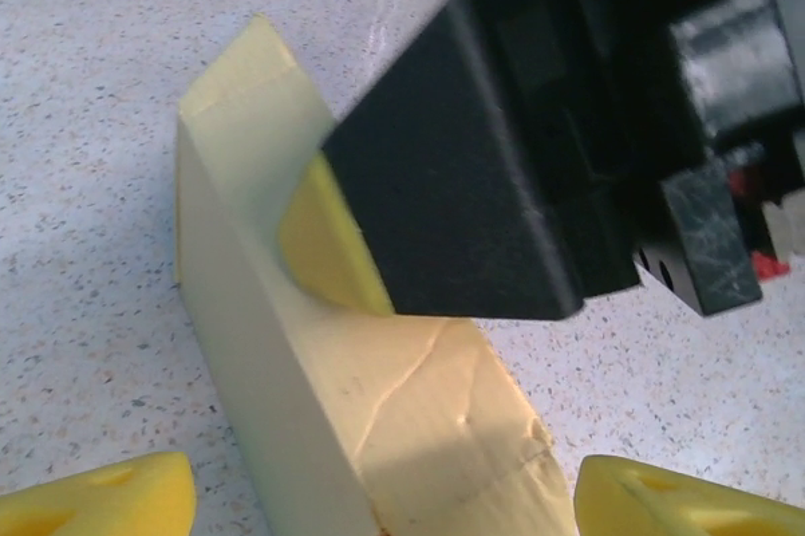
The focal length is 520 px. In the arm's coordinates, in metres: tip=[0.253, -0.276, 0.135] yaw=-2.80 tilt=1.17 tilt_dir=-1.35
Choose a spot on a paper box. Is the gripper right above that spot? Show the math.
Paper box: pixel (351, 413)
Going straight down, the gripper lands at: (342, 530)
Gap right in the picture ≈ -0.003 m
Gap up in the picture ≈ 0.020 m
Picture right, in the arm's axes = (cos(yaw), sin(yaw)) = (cos(-2.80), sin(-2.80)) = (-0.942, -0.335)
Picture up, in the arm's axes = (-sin(yaw), cos(yaw)) = (0.335, -0.942)
Move = gap right × picture right + gap up × picture up = -0.003 × (-0.942, -0.335) + 0.020 × (0.335, -0.942) = (0.010, -0.018) m
New position = tip + move = (0.253, -0.276) + (0.010, -0.018) = (0.263, -0.294) m
Distance to move = √(0.010² + (-0.018)²) = 0.021 m
Lined up (within 0.02 m)? 0.021 ≥ 0.02, so no
